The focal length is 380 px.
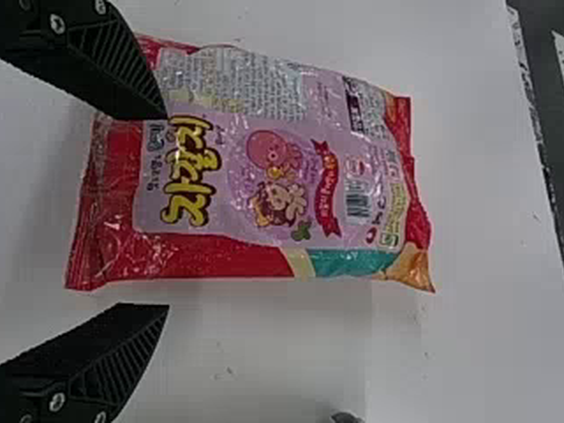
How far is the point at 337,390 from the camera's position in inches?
10.50

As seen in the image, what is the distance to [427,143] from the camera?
37.6cm

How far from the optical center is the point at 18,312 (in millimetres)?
210

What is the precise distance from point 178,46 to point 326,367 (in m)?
0.247

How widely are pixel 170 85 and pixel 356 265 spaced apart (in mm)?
164

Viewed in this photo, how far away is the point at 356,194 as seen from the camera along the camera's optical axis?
25.4cm

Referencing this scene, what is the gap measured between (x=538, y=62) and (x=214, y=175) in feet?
8.205

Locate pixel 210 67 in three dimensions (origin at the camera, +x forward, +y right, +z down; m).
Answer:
(0.253, -0.047, -0.094)

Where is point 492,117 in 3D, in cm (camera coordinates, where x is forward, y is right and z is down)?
(43.3, 24.6, -11.0)

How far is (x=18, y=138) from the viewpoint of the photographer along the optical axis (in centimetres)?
23.4

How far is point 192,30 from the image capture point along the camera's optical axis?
0.303m

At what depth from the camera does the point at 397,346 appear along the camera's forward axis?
296mm

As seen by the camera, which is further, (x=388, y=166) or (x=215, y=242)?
(x=388, y=166)

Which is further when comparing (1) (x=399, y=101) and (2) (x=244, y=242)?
(1) (x=399, y=101)

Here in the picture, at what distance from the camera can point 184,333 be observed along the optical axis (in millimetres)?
238

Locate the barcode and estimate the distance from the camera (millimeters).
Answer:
[356, 200], 254 millimeters

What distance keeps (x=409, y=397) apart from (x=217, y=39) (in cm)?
32.0

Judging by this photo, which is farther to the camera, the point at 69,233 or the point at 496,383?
the point at 496,383
